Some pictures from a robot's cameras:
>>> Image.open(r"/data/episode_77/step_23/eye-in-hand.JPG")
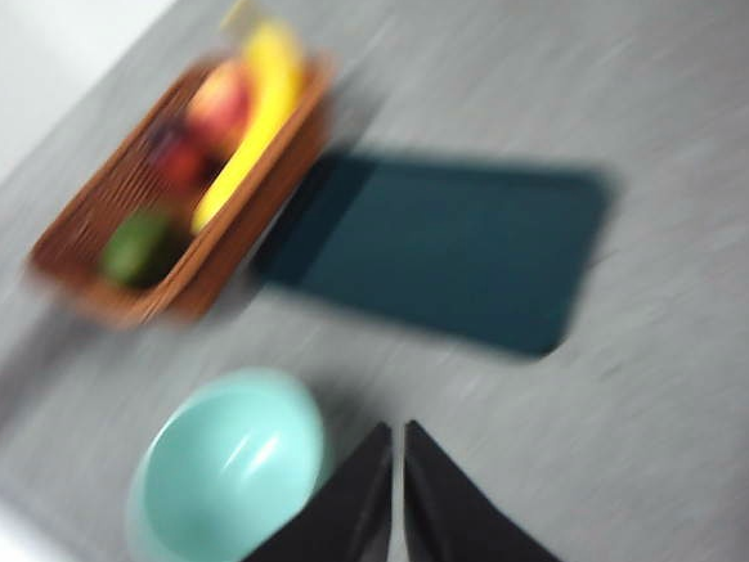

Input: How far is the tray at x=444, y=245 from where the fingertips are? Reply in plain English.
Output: The Euclidean distance from the gripper fingertips to the tray at x=444, y=245 is 320 mm.
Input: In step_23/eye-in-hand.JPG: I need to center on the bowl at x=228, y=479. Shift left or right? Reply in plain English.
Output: To line up with the bowl at x=228, y=479, the gripper must shift left.
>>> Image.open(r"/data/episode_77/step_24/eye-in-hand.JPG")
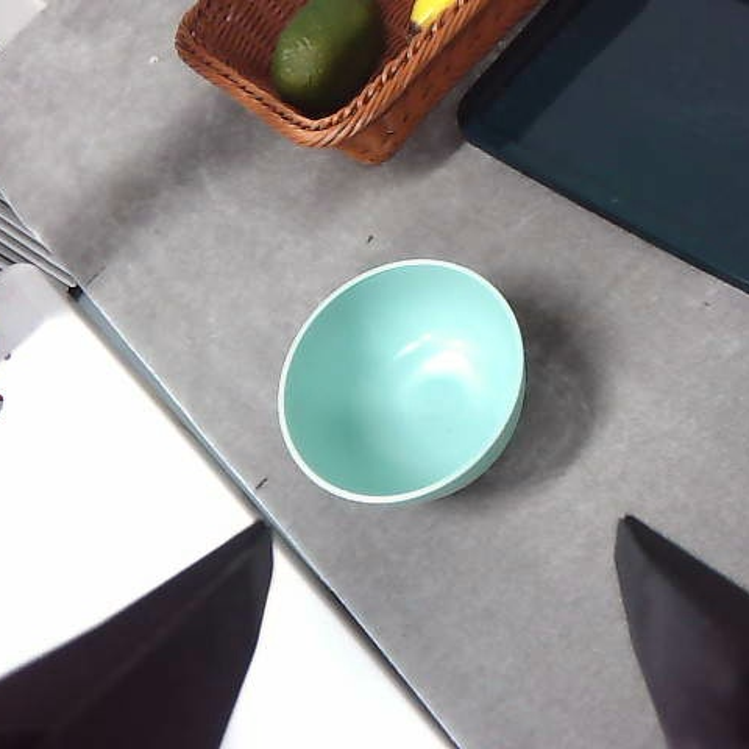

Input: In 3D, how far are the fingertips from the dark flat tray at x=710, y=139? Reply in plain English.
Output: Right now, the dark flat tray at x=710, y=139 is 321 mm from the gripper tips.
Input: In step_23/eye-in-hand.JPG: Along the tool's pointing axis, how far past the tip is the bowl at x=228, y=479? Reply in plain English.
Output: Depth-wise, along the approach, the bowl at x=228, y=479 lies in front of the fingers by 213 mm.
